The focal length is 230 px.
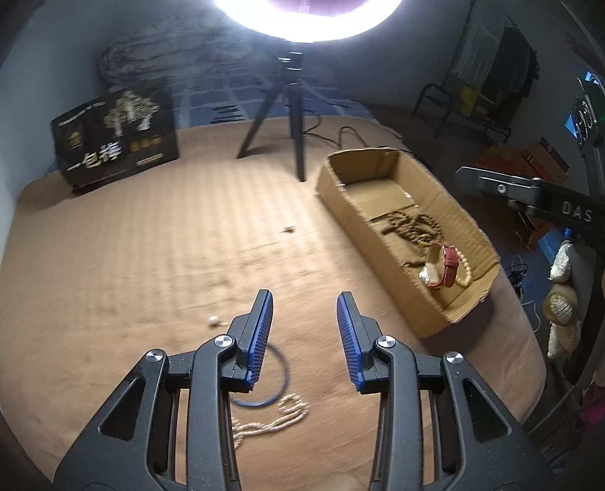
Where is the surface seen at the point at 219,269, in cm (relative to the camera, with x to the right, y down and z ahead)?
(-9.1, 3.4, 24.2)

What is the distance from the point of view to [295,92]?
284mm

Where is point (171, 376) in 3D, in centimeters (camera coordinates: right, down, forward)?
(-4.6, 4.8, 6.1)

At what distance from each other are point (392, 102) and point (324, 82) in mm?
1171

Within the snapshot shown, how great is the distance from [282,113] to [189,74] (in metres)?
0.59

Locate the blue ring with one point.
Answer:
(278, 378)

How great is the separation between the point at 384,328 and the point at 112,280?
0.32 metres

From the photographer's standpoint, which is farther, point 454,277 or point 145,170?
point 145,170

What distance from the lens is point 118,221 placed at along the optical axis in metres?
0.25

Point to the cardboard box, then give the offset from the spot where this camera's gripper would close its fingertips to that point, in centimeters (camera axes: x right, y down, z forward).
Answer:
(446, 302), offset (18.5, 4.9, 11.9)

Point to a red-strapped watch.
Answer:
(444,266)

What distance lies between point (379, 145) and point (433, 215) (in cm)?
22.7

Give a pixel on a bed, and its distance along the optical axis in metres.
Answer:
(151, 234), 0.250 metres

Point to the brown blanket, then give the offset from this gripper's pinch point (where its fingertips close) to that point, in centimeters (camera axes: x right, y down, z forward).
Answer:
[132,246], offset (-21.4, -2.5, 10.5)

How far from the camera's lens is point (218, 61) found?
714 millimetres

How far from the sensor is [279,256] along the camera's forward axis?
26.4 centimetres

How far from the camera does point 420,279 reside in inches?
10.40

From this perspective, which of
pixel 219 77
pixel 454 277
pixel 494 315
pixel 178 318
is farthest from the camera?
pixel 219 77

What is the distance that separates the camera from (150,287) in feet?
0.69

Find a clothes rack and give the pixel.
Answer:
(488, 76)

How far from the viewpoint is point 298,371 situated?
0.19m

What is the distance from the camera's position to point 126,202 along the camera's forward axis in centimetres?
27.3

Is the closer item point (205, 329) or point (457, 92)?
point (205, 329)
